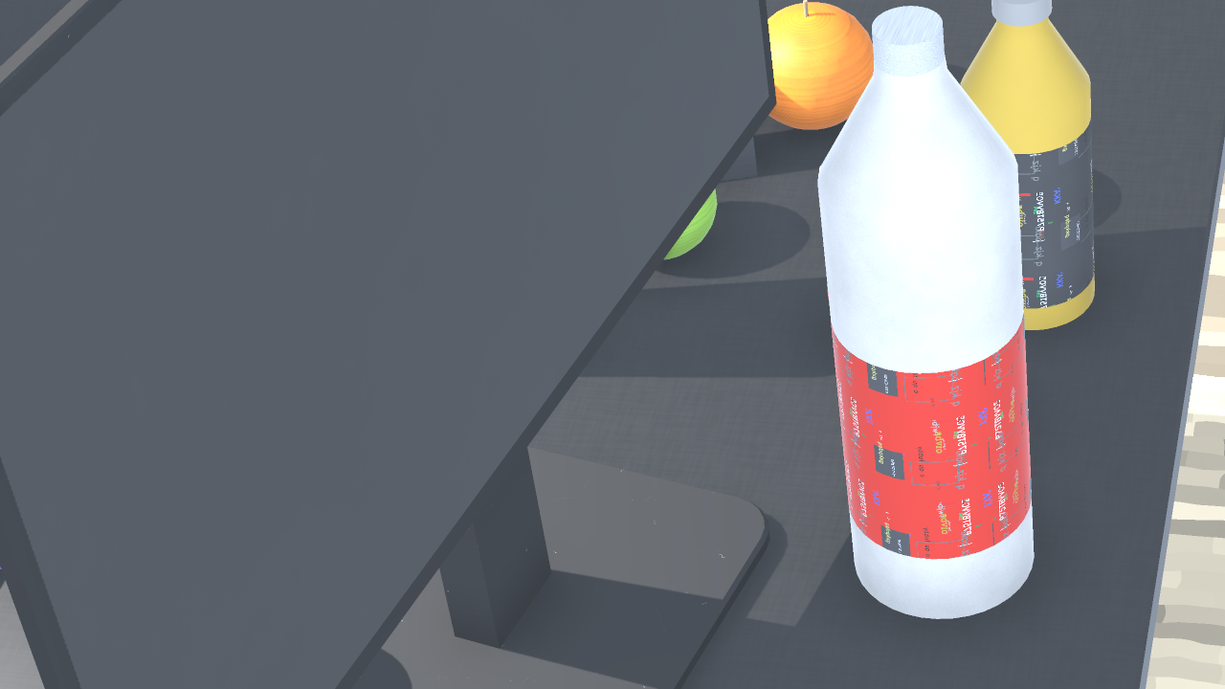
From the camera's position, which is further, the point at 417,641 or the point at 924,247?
the point at 417,641

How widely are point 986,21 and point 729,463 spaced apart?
0.423 m

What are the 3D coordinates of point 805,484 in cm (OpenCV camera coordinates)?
(9.8, 7.2, 144.5)

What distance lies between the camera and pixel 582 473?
4.783ft

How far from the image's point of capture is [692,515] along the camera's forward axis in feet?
4.668

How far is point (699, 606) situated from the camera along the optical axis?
4.503 ft

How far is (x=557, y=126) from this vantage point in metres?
1.289

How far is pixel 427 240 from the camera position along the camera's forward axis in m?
1.201

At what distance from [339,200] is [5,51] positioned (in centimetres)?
80.4

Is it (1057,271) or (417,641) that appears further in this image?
(1057,271)

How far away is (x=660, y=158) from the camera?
1.398m

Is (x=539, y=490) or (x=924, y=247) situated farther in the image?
(x=539, y=490)

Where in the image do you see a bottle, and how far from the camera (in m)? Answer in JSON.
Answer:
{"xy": [1047, 152], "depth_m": 1.443}

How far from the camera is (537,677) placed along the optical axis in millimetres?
1349

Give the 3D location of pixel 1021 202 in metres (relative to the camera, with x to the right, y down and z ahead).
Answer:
(0.211, -0.073, 1.463)

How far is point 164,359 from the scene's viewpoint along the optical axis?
1039 mm

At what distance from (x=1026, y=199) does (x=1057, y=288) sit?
0.209 ft

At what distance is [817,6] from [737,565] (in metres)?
0.412
